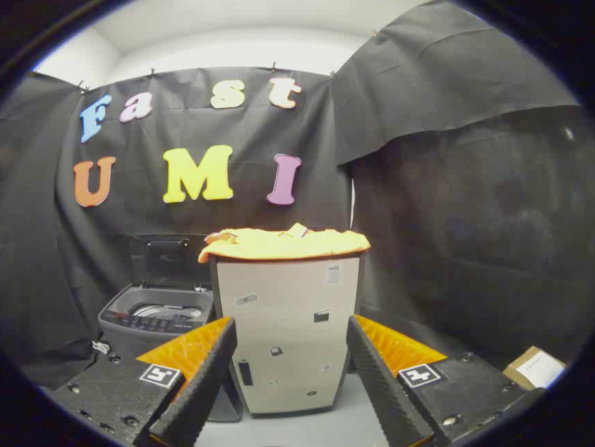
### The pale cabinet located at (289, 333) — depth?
53.2 cm

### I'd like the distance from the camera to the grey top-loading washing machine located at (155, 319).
50.0 cm

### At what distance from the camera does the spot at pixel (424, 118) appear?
52.0 cm

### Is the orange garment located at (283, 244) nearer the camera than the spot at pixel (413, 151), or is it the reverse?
the orange garment located at (283, 244)

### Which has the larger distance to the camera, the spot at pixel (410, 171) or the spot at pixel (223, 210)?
the spot at pixel (223, 210)

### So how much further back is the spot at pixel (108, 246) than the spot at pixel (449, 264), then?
33.7 cm

